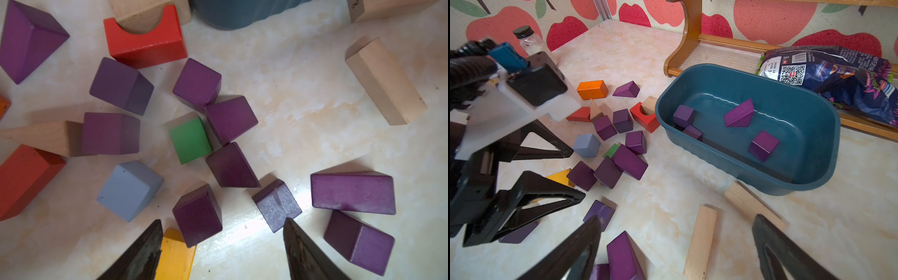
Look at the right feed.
How long is a straight line from the fingertips to the teal storage bin seen at (813,170)? Give it in millimeters. No need to be exact. Don't use digits.
Answer:
two hundred eight millimetres
How long is a straight line from the fingertips to the long purple brick seen at (623,254)? Give it in millimeters. No need to be exact. Don't use digits.
Answer:
one hundred forty-nine millimetres
